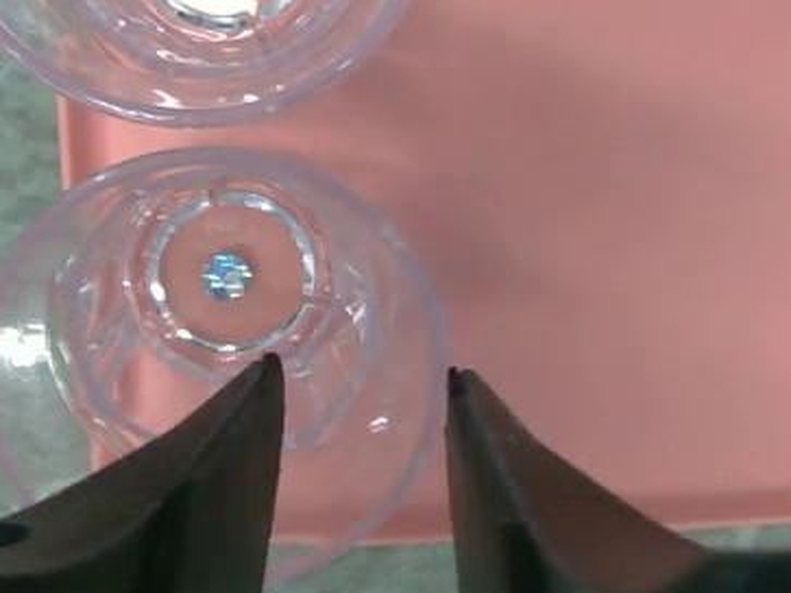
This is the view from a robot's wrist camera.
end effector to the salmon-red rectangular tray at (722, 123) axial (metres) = 0.112
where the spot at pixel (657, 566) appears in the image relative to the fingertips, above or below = below
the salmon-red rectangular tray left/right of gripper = right
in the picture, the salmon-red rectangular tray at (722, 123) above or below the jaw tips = above
